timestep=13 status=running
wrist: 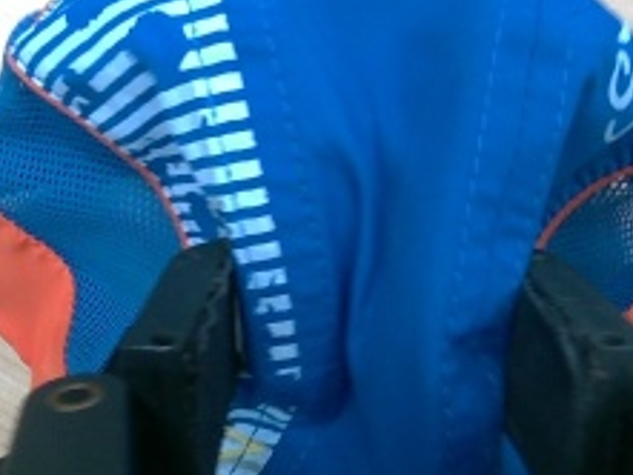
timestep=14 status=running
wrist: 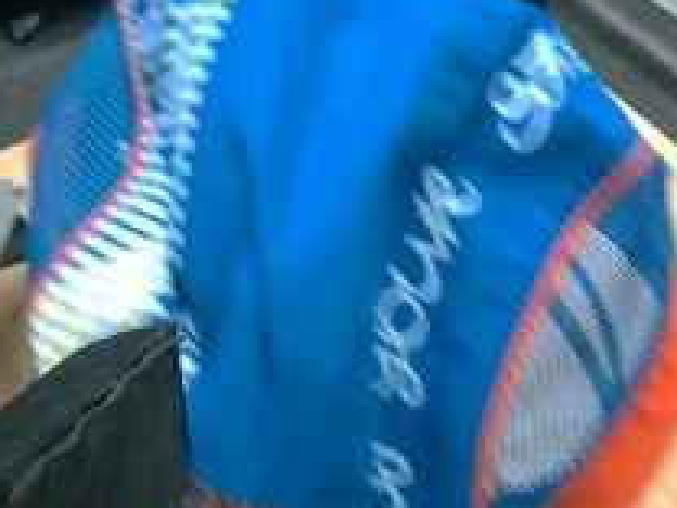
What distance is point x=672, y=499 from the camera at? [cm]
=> 34cm.
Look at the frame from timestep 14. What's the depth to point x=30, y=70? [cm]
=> 153cm.
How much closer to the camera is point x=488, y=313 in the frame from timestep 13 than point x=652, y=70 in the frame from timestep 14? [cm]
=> 146cm.
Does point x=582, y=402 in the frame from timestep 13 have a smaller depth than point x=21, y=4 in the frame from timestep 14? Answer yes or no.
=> Yes.
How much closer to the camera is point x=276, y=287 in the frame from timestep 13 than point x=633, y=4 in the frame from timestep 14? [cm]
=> 150cm.
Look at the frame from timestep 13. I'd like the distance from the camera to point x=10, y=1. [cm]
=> 20cm.
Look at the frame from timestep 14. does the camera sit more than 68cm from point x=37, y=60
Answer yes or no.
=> Yes.
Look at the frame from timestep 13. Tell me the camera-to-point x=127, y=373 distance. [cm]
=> 7cm.
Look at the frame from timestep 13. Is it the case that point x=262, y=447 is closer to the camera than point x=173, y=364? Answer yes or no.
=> No.
